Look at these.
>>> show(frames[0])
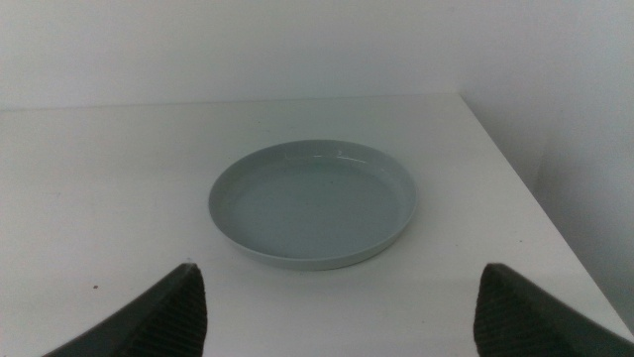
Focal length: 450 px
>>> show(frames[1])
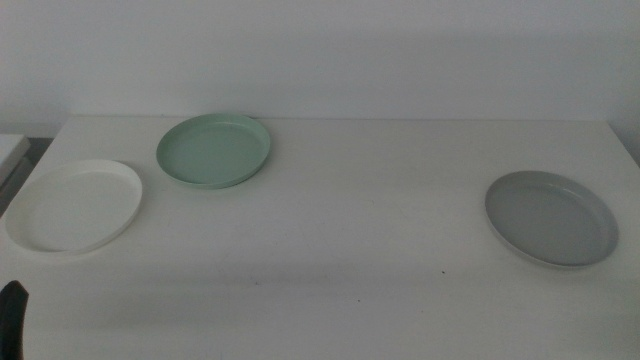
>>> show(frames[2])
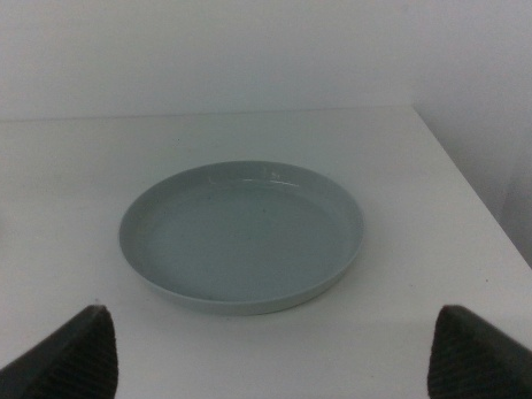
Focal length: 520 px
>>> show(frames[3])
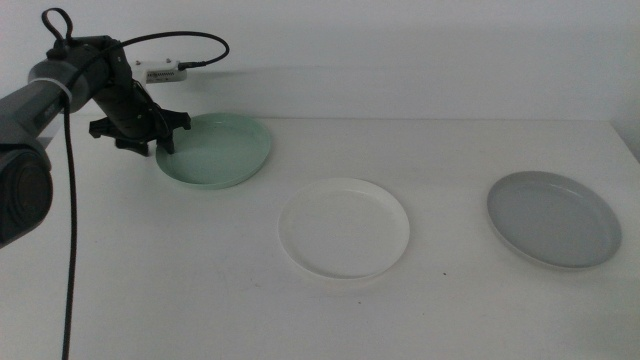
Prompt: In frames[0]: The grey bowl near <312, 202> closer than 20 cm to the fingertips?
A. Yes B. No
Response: B

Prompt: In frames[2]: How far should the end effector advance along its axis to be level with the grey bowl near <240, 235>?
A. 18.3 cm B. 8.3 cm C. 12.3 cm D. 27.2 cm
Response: D

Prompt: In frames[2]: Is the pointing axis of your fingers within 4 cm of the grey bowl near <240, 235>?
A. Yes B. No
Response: B

